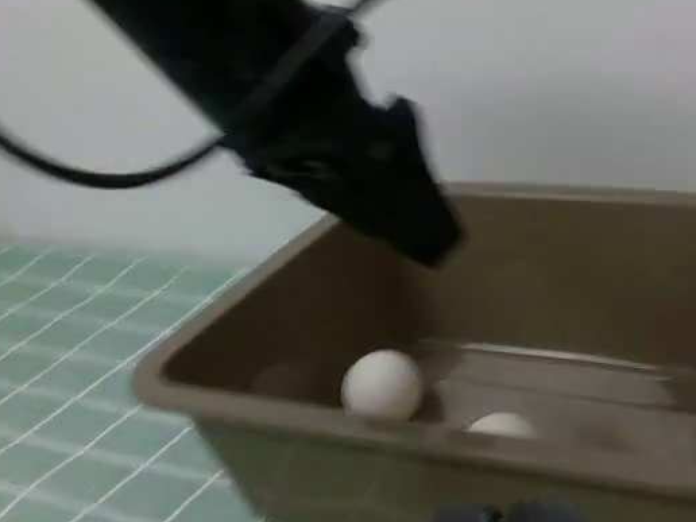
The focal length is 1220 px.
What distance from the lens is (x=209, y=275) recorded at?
2.497ft

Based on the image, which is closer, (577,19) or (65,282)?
(577,19)

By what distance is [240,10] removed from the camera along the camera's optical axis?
15.91 inches

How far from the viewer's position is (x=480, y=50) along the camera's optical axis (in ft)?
2.044

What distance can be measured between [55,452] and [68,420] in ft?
0.087

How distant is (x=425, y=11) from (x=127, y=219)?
292mm

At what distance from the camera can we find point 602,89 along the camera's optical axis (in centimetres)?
59.8

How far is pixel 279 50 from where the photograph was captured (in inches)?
16.25

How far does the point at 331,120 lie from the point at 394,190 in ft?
0.127

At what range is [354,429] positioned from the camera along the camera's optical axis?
45.2 centimetres

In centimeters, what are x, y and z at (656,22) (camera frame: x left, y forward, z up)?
(-14.6, 57.2, 11.4)

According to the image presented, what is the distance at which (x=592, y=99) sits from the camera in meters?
0.603

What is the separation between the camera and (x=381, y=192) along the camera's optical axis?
17.66 inches

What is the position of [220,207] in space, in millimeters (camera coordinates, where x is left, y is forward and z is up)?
(79, 780, 34)

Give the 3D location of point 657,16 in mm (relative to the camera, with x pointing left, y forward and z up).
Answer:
(-147, 572, 116)

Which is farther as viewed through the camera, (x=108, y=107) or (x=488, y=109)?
(x=108, y=107)

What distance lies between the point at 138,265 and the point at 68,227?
0.096 metres

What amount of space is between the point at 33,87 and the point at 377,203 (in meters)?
0.411

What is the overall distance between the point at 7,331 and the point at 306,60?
0.405 metres

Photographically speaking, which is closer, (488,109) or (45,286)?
(488,109)

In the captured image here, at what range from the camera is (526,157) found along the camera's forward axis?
0.633 m
